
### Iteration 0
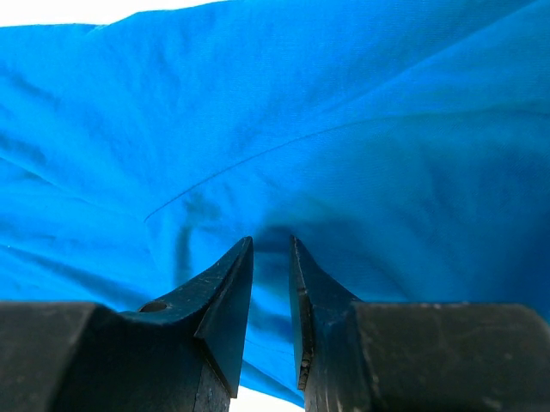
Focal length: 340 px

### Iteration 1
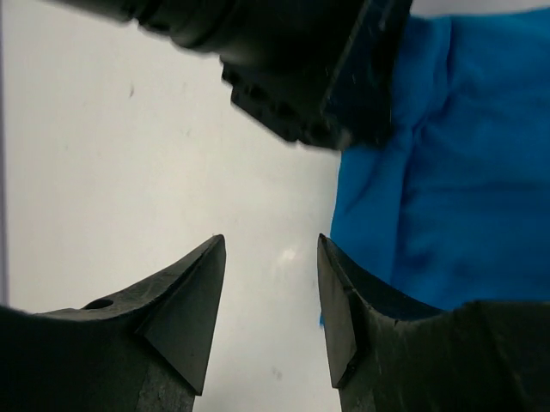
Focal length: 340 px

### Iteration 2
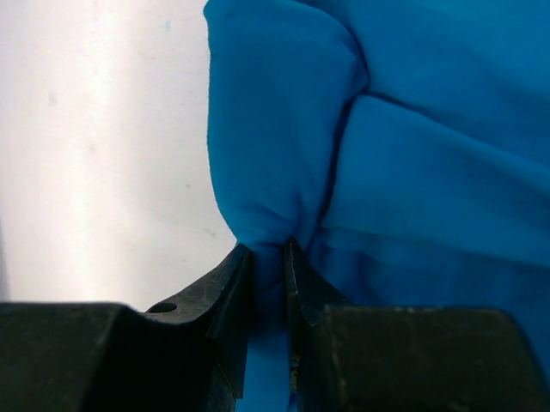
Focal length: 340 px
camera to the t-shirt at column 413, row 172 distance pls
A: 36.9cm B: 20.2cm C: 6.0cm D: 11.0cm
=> D
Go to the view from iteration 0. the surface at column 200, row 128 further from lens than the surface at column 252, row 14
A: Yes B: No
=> A
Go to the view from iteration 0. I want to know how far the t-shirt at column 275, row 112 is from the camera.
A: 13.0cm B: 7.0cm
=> A
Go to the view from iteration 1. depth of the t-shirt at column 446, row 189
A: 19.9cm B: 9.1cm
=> A
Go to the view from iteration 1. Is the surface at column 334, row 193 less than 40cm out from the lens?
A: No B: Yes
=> B
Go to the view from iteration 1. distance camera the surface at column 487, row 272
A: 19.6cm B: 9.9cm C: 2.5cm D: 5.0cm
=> A
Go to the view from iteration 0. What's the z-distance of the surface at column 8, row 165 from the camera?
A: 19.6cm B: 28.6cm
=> A
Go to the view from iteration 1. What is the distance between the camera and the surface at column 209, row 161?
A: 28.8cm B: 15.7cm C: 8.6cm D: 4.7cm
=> A
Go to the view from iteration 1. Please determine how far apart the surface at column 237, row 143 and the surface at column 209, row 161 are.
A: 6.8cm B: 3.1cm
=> B
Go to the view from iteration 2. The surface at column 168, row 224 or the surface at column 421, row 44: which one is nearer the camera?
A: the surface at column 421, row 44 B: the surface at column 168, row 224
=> A
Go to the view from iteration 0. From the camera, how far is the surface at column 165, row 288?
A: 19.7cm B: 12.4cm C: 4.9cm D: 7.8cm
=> A
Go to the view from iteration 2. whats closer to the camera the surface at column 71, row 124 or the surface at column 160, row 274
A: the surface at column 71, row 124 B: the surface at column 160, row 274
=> B
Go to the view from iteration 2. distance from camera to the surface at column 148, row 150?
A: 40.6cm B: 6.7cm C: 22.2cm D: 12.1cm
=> C
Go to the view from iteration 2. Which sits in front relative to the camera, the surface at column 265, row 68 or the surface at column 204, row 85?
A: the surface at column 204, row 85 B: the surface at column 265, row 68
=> B
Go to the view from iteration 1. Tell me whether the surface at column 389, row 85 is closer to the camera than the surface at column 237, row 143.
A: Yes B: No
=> A
